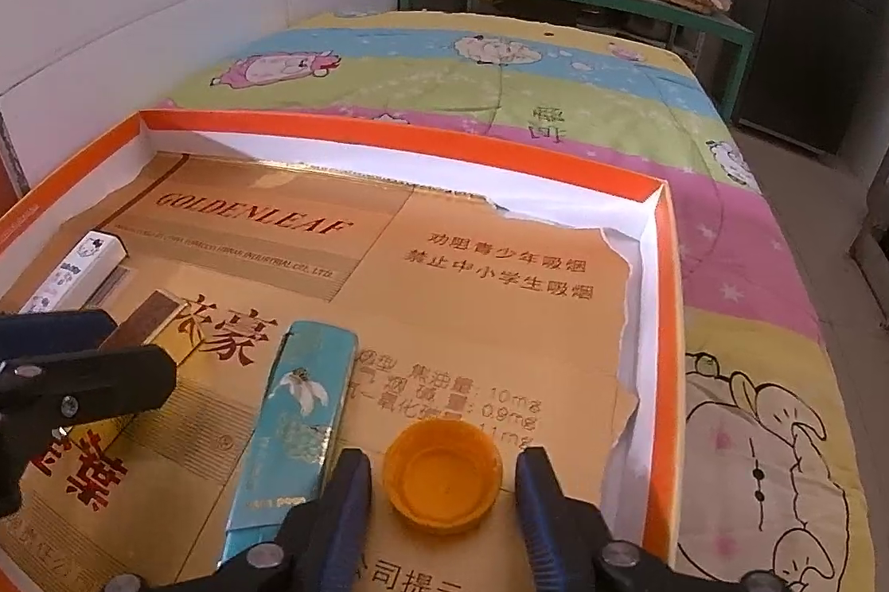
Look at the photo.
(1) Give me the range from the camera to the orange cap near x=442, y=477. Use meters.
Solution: 0.123 m
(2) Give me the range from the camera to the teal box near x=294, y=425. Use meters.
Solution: 0.125 m
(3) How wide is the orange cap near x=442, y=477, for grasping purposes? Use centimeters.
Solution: 3.0 cm
